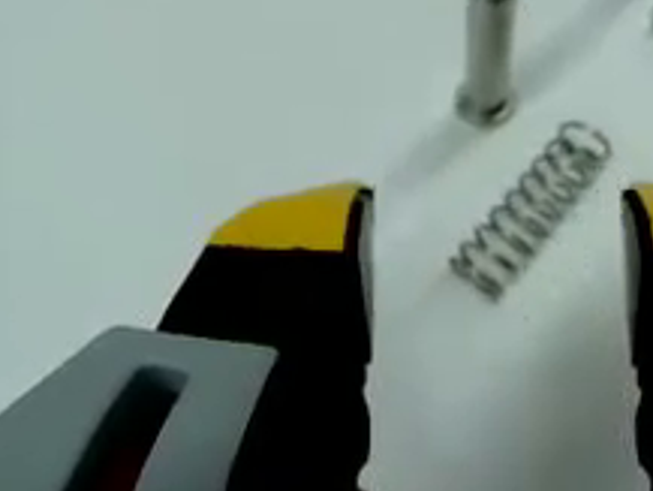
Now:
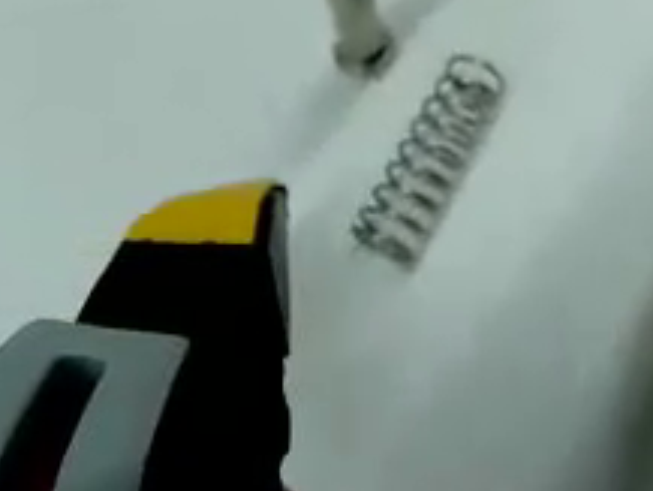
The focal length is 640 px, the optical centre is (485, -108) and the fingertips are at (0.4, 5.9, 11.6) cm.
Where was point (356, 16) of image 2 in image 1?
[490, 74]
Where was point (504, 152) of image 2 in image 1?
[598, 211]
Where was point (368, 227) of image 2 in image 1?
[465, 260]
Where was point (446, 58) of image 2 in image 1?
[561, 123]
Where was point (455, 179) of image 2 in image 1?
[551, 230]
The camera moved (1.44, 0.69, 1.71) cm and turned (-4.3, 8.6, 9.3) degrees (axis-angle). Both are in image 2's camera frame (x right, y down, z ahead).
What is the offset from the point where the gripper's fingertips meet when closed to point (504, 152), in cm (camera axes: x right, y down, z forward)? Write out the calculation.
In image 1: (598, 211)
Lens distortion: too large to triangulate
Estimated depth ≈ 14.7 cm
Right of the camera ≈ 0.5 cm
Down from the camera ≈ 6.3 cm
From the fingertips = (right, down, depth) - fingertips = (0.5, 6.3, 14.7) - (0.4, 5.9, 11.6) = (0.1, 0.4, 3.1) cm
Between the fingers? no
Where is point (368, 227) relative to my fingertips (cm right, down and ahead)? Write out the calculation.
In image 1: (465, 260)
Lens distortion: too large to triangulate
Estimated depth ≈ 12.7 cm
Right of the camera ≈ -2.6 cm
Down from the camera ≈ 7.5 cm
From the fingertips = (right, down, depth) - fingertips = (-2.6, 7.5, 12.7) - (0.4, 5.9, 11.6) = (-3.0, 1.6, 1.1) cm
Between the fingers? maybe
